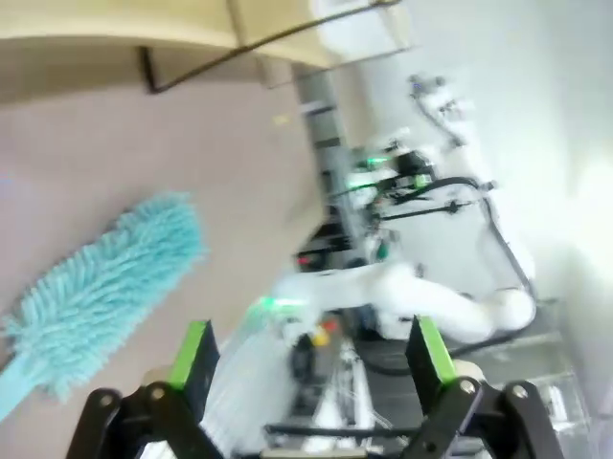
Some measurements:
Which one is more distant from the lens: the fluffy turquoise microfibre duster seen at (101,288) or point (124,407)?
The fluffy turquoise microfibre duster seen at (101,288), by depth.
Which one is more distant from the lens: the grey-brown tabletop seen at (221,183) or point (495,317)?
Point (495,317), by depth.
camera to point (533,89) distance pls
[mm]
2649 millimeters from the camera.
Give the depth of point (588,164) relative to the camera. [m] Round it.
Roughly 2.31 meters from the viewpoint.
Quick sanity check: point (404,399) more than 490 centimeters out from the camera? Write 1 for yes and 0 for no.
0
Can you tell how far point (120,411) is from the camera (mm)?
Close to 85 millimeters.
